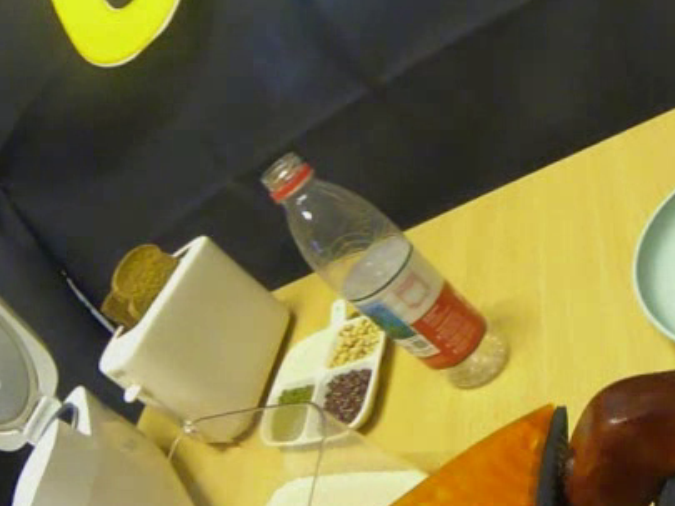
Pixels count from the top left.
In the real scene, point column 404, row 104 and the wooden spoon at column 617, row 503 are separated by 588 mm, point to point.
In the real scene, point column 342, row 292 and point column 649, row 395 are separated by 264 mm, point to point.
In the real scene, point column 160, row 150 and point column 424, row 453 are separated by 648 mm, point to point.
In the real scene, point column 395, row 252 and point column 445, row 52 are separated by 354 mm, point to point.
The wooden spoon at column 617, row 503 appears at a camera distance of 99 mm.
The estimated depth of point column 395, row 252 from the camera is 330 mm.
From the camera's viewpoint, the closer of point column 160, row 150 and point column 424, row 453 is point column 424, row 453.
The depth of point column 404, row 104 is 622 mm.
